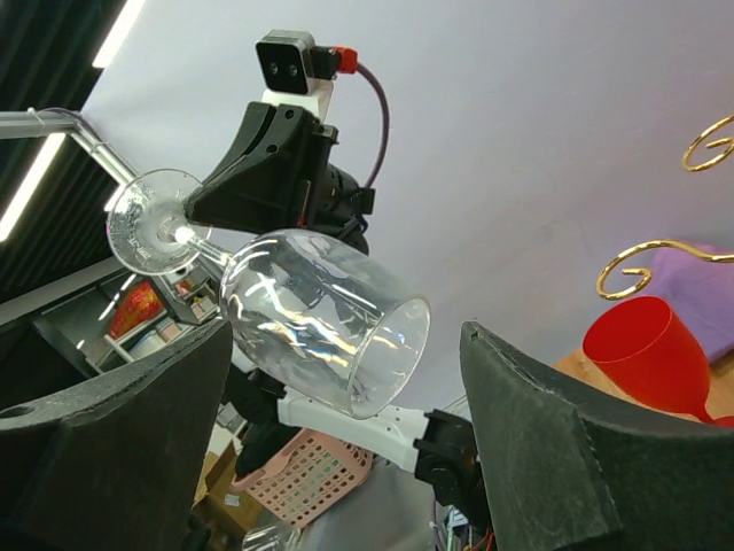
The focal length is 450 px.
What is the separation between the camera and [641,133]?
66.0 cm

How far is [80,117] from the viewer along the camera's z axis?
85.1 cm

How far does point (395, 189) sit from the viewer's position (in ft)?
2.548

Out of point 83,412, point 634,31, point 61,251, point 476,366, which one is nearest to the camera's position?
point 83,412

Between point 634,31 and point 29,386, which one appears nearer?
point 634,31

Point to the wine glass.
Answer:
(322, 323)

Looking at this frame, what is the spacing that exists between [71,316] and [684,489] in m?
4.821

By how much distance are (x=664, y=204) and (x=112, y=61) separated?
3.208 ft

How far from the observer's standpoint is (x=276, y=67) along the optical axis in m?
0.338

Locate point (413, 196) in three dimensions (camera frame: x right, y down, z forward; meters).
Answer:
(0.086, -0.131, 0.773)

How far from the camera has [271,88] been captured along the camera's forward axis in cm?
35.7

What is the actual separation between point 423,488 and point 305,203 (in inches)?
23.79

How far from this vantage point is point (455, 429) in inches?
21.77

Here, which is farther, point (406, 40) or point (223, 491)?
point (223, 491)

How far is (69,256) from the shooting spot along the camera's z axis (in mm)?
3977

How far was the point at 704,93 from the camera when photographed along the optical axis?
2.047 ft

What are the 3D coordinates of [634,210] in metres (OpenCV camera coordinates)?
(0.428, -0.098, 0.698)

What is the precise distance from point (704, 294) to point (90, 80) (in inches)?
121.69
